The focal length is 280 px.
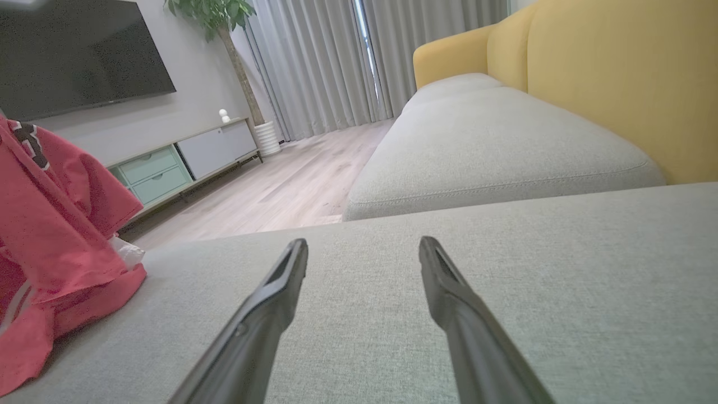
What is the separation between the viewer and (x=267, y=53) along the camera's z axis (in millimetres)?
3443

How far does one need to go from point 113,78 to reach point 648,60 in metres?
2.812

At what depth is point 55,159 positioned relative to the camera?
30.4 cm

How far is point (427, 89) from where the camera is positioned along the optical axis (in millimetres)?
1892

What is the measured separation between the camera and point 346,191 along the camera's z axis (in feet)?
5.135

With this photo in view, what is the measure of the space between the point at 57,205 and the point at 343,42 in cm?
357.5

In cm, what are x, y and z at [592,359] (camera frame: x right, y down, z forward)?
(12.6, 7.4, 14.4)

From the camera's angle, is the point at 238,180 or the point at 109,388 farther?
the point at 238,180

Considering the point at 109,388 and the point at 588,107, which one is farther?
the point at 588,107

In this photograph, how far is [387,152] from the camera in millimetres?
702

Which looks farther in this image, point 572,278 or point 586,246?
point 586,246

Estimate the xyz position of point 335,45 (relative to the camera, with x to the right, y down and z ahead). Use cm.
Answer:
(-28.1, -210.6, 322.4)

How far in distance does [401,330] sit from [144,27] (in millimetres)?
3124

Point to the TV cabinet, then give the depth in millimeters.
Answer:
(184,157), 2126 millimeters

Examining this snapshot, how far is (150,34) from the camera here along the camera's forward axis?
2193 mm

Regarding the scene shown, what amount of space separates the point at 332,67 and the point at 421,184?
134.33 inches

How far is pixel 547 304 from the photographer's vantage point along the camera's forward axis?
18.0cm

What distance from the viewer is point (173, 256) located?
44.0 centimetres
